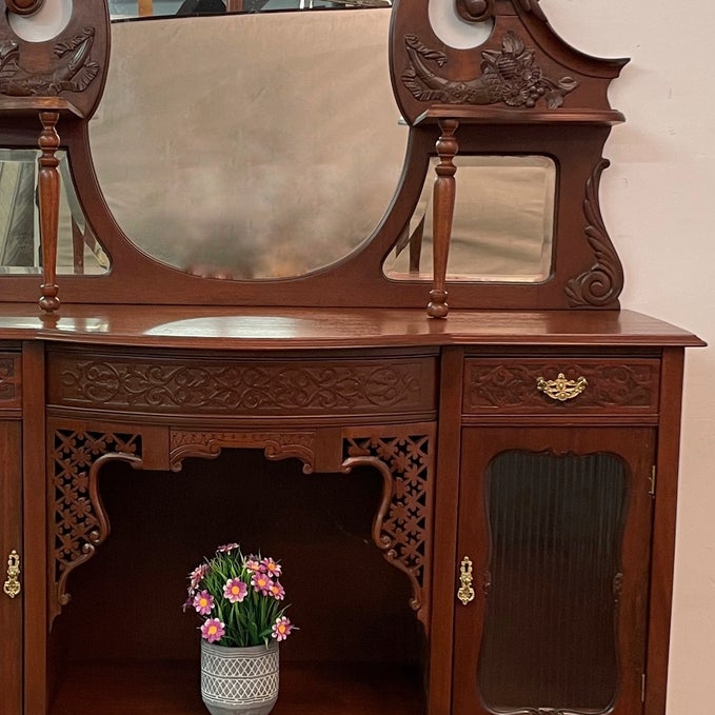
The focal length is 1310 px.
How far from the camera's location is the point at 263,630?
89.5 inches

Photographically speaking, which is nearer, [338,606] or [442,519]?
[442,519]

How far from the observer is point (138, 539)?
2.49 metres

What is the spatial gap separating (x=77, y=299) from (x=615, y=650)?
1138 mm

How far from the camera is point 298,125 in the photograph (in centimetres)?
243

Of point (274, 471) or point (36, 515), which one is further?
point (274, 471)

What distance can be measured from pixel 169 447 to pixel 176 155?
2.04 feet

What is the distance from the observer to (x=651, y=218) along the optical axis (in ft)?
8.35

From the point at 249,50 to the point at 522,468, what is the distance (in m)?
0.91

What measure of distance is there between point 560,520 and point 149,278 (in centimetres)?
86

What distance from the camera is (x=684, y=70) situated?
99.7 inches

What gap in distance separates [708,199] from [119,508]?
1254mm

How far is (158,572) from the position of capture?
250cm

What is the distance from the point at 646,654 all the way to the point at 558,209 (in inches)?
32.5

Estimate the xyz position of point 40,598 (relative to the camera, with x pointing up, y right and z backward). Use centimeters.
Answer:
(-40, -52, -211)

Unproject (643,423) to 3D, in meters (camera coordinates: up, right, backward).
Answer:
(-0.11, 0.46, -2.16)

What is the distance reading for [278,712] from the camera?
232 cm

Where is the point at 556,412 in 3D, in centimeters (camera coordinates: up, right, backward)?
(-9, 32, -214)

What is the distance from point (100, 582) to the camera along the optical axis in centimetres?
250

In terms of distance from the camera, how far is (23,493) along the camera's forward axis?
2086mm
